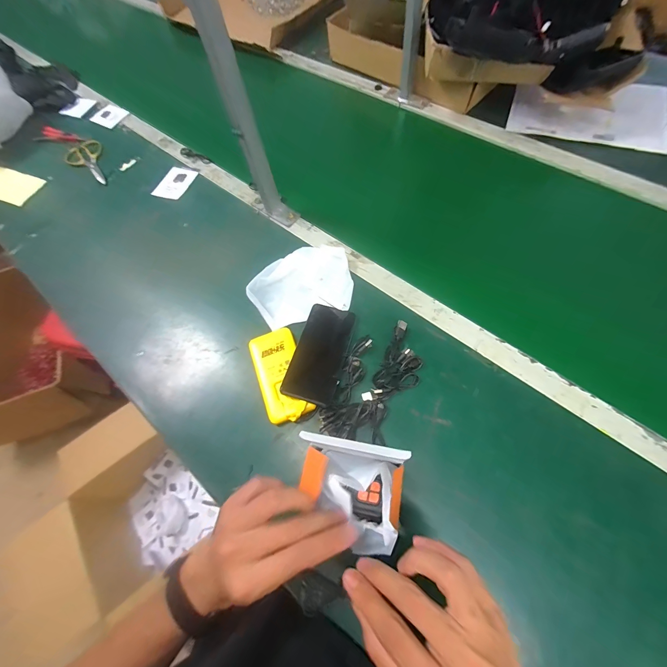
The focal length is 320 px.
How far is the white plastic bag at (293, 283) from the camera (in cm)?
51.8
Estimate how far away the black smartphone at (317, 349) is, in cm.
48.0
